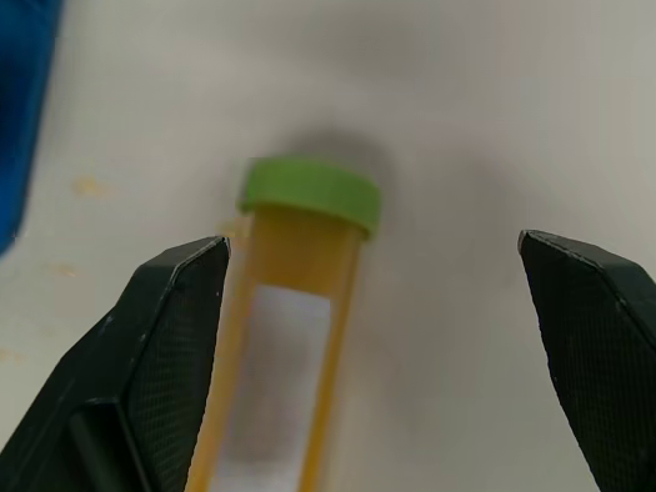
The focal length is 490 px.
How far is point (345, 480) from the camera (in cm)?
12.4
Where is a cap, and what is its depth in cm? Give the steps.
Position in the image: (309, 192)
Endpoints: (246, 179), (380, 205)
Apparent span = sqrt((380 - 246)**2 + (205 - 179)**2) = 136 px
True span ~ 3.5 cm
Distance = focal length * true span / apparent span = 490 * 3.5 / 136 = 12.6 cm
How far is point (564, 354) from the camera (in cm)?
8.2
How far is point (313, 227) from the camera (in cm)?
12.3
